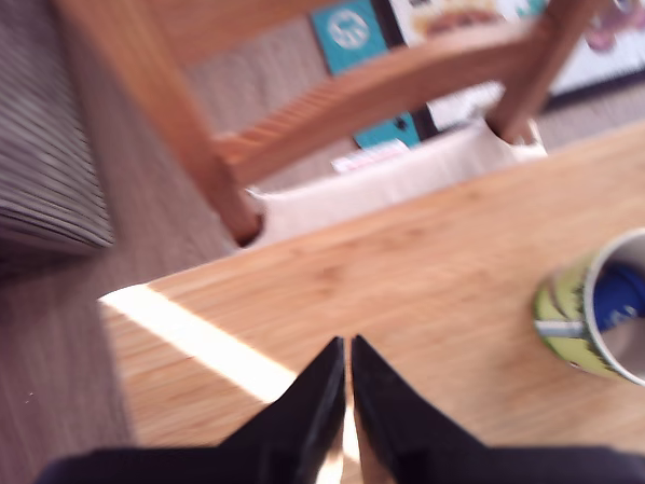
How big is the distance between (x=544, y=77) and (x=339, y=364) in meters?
0.383

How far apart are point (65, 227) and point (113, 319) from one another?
26.04 inches

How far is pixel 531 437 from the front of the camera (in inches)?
12.74

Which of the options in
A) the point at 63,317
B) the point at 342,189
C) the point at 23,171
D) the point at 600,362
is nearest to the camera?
the point at 600,362

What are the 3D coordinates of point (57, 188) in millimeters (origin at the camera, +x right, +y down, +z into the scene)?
(-491, -100, 915)

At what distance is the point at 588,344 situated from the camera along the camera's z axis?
260mm

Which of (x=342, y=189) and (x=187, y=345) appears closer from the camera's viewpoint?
(x=187, y=345)

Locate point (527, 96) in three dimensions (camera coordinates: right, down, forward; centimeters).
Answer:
(18.3, -13.0, 43.4)

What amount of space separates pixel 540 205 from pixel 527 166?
0.099 ft

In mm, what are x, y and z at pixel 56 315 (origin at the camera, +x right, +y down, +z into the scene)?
(-557, 154, 1036)

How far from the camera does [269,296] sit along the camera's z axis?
338mm

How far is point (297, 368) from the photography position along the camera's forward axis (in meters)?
0.329

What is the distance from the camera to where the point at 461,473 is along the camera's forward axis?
0.175 feet

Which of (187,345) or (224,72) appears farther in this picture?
(224,72)

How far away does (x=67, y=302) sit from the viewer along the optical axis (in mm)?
1039

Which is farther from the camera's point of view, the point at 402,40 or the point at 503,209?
the point at 402,40

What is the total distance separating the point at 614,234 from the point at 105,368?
975 millimetres

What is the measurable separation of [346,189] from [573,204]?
232 mm

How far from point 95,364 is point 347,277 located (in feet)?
2.840

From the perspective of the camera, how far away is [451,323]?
0.336 m

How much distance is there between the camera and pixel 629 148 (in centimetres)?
36.2

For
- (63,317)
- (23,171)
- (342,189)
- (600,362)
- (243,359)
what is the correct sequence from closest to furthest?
(600,362) < (243,359) < (342,189) < (23,171) < (63,317)

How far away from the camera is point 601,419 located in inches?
12.85
